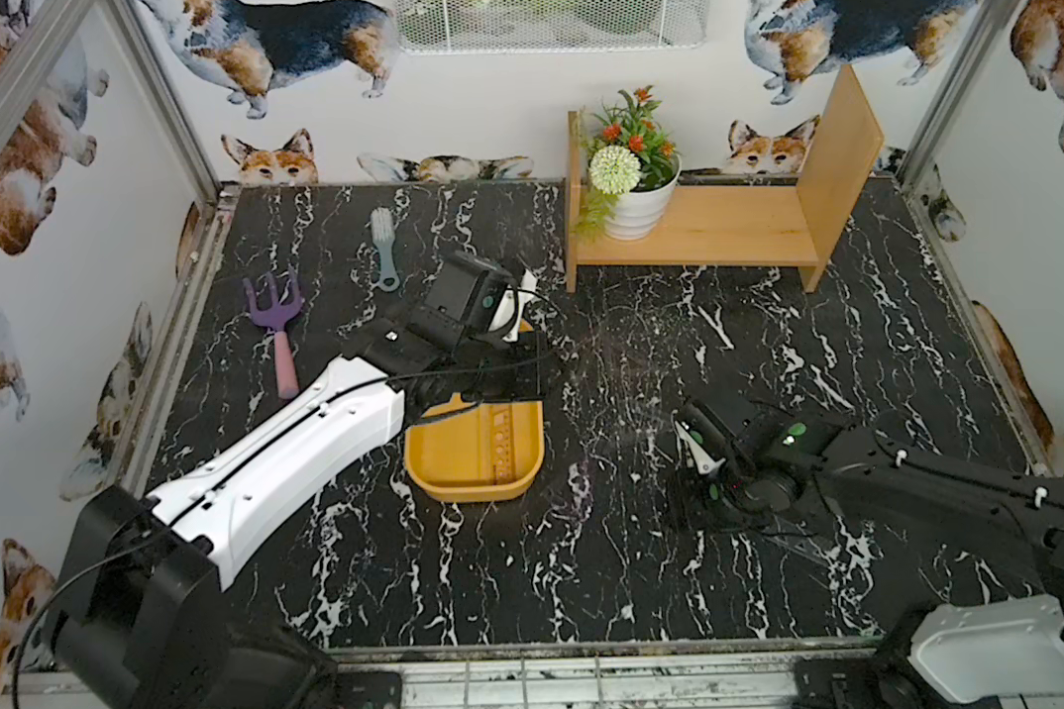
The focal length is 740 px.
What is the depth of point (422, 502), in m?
0.893
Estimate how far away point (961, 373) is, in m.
1.011
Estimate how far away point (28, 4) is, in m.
0.830
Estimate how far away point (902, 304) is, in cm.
108.6
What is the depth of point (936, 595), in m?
0.825
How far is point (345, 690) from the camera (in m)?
0.763
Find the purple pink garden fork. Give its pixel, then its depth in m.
(277, 310), 1.081 m
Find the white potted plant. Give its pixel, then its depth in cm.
(639, 211), 98.8 cm
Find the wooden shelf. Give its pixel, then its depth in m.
(706, 225), 1.079 m
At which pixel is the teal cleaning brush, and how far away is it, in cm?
(382, 222), 117.9 cm
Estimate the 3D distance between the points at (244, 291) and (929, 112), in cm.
109.8
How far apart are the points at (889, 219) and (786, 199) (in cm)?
20.5
